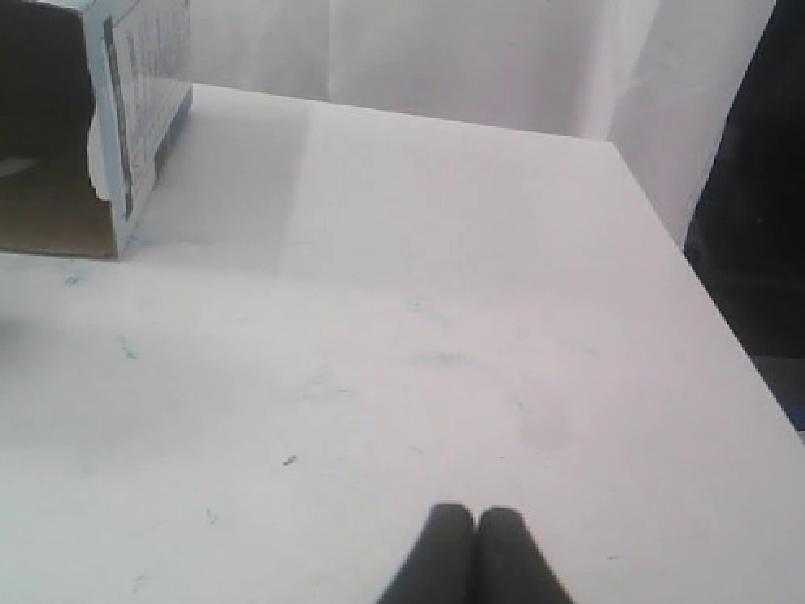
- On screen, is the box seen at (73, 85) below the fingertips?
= no
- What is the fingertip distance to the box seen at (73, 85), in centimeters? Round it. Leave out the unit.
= 36
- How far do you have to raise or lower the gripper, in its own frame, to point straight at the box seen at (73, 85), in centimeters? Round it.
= up 6
